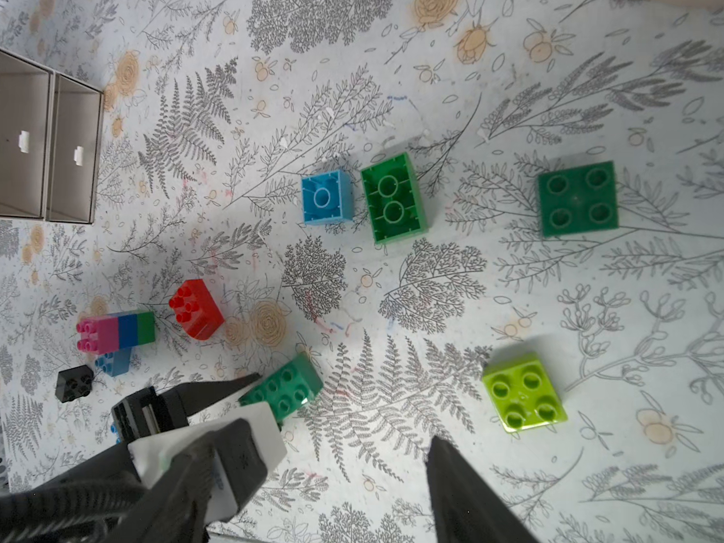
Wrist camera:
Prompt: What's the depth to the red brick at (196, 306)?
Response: Roughly 30.1 cm

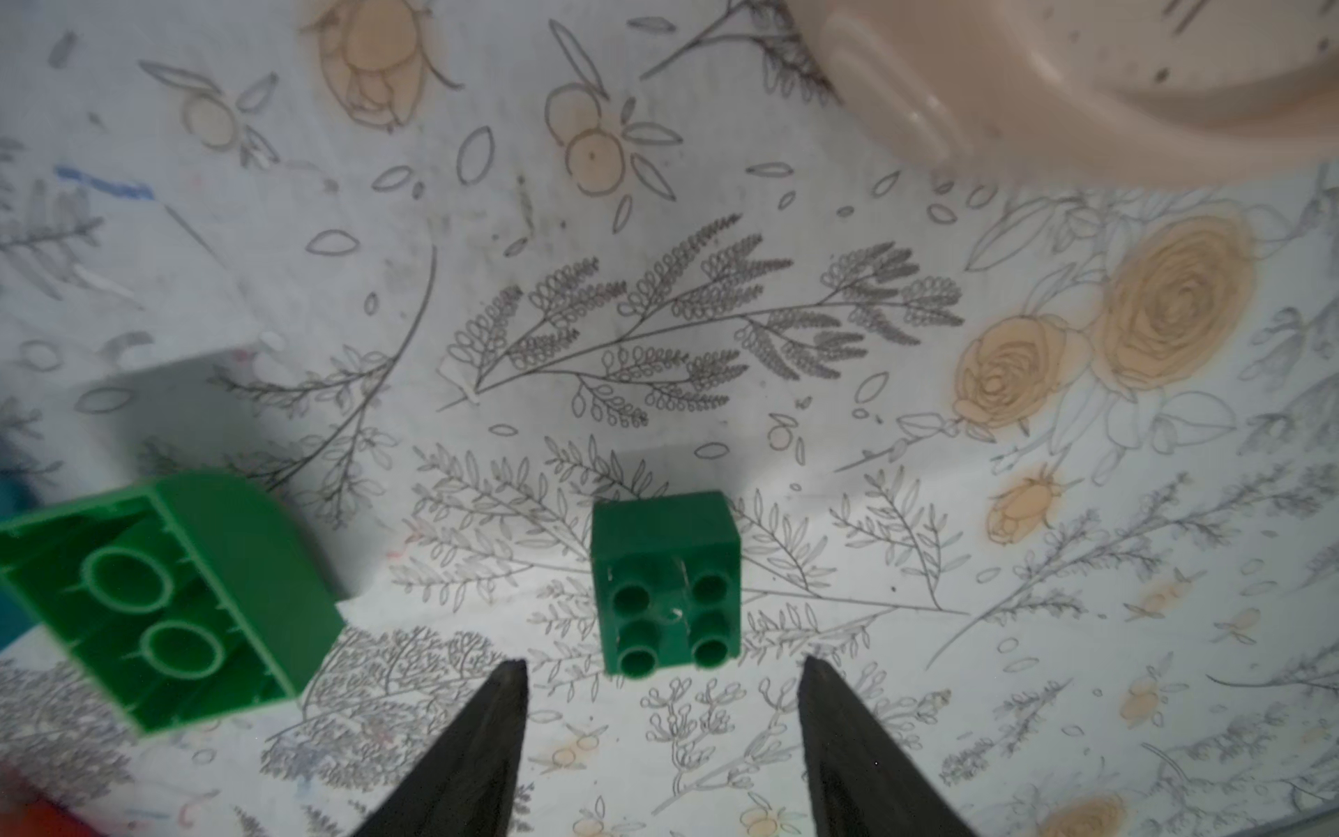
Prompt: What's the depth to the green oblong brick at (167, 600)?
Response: Roughly 8.6 cm

